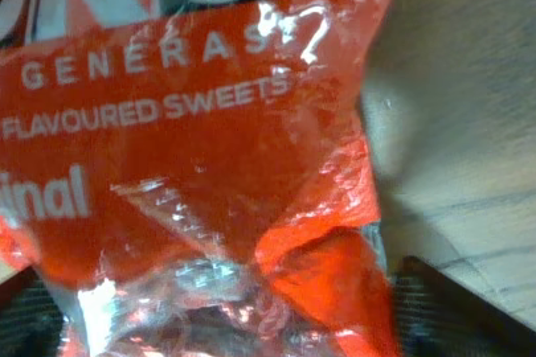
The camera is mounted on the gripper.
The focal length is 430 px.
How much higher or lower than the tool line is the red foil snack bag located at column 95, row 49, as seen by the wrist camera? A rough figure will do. Up 55 millimetres
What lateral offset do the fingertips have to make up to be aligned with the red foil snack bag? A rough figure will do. Left 21 millimetres
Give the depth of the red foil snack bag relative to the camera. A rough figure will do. 69 millimetres
